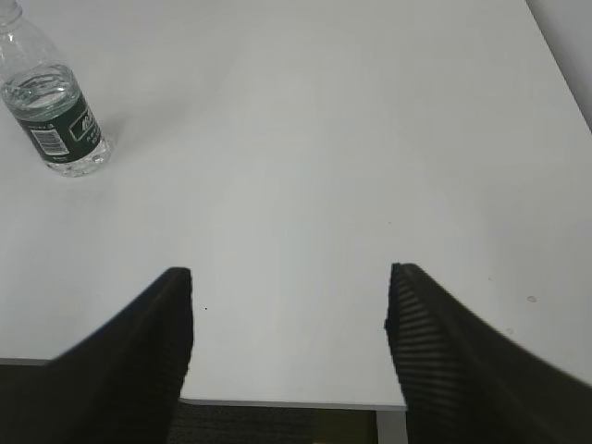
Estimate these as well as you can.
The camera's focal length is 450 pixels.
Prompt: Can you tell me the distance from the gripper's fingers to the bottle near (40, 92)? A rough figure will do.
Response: Approximately 0.35 m

